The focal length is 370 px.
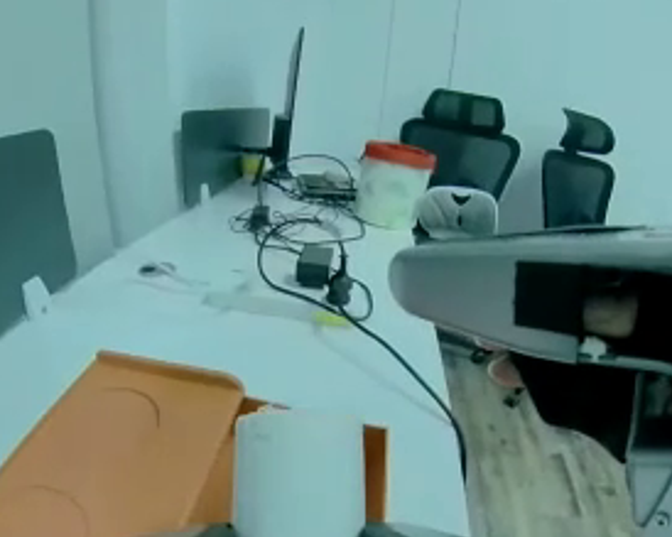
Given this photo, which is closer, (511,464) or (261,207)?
(261,207)

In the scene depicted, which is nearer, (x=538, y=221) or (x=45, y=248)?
(x=45, y=248)

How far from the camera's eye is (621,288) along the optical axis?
86 mm

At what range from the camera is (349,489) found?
0.293ft

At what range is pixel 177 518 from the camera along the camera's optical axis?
0.174 meters

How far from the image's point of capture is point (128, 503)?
174 millimetres

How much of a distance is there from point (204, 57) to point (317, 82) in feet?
2.783

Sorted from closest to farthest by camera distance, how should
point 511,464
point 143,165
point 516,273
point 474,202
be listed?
point 516,273
point 143,165
point 511,464
point 474,202

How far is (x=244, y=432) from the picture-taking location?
0.092 metres

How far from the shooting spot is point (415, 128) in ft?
5.531

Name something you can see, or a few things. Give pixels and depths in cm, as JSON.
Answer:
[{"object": "orange box", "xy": [69, 489], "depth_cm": 17.1}, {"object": "white cylindrical tube", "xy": [297, 503], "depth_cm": 8.3}]

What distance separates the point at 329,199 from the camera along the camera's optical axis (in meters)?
1.183

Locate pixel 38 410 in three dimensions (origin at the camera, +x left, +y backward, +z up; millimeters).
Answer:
(313, -296, -139)

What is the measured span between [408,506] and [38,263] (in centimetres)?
57.2

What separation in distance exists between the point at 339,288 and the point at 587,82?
187.7 centimetres

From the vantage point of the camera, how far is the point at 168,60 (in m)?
0.818

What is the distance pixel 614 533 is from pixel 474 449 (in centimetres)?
63.4

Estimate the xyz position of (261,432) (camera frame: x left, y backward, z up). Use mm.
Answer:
(19, -90, -43)
